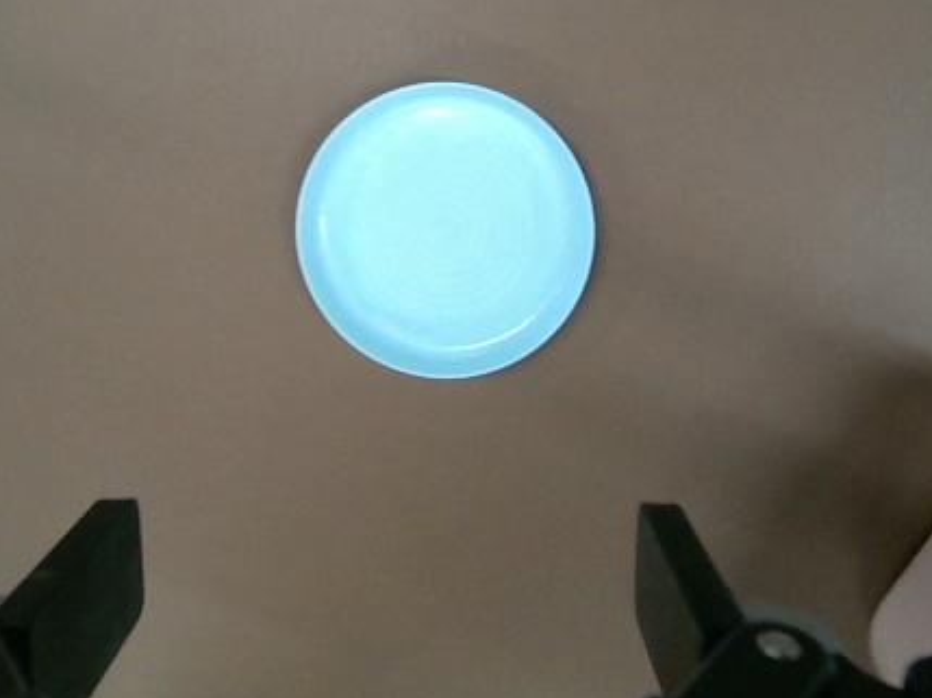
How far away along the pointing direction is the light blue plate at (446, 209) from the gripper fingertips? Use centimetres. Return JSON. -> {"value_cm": 37.3}
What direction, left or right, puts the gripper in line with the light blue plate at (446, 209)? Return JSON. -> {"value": "right"}
